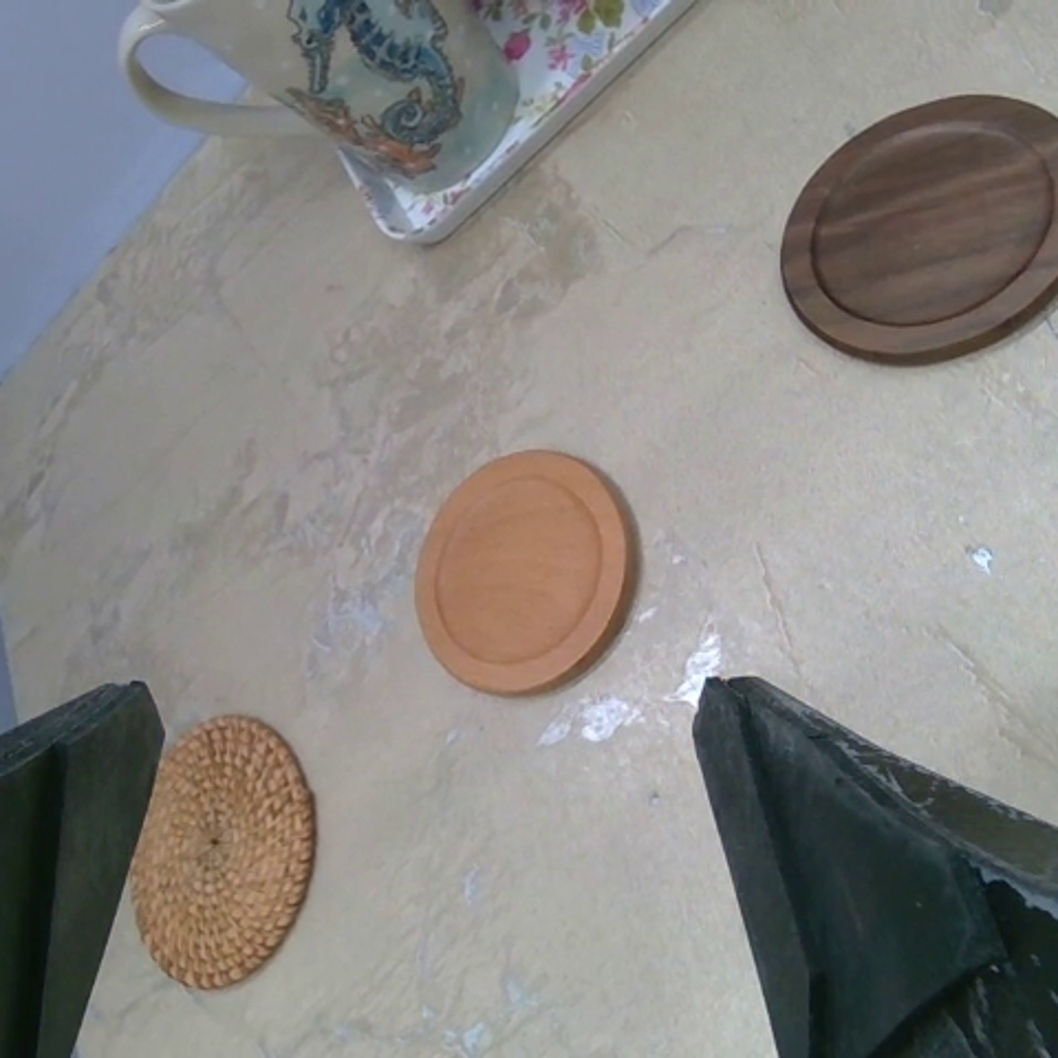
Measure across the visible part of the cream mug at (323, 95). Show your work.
Actual span: about 15.9 cm
Edges: (139, 95), (516, 95)
Apparent span = 516 - 139 = 377 px
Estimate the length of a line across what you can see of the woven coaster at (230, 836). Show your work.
Actual span: about 10.8 cm
Edges: (188, 986), (263, 723)
Apparent span = sqrt((263 - 188)^2 + (986 - 723)^2) = 273 px
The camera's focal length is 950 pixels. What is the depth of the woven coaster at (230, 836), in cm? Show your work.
Depth = focal length * actual span / apparent span = 950 * 10.8 / 273 = 37.6 cm
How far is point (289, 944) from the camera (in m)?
0.362
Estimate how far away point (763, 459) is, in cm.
30.7
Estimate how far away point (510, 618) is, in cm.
33.8
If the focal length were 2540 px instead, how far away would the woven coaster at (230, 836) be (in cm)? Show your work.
Depth = focal length * actual span / apparent span = 2540 * 10.8 / 273 = 100.5 cm
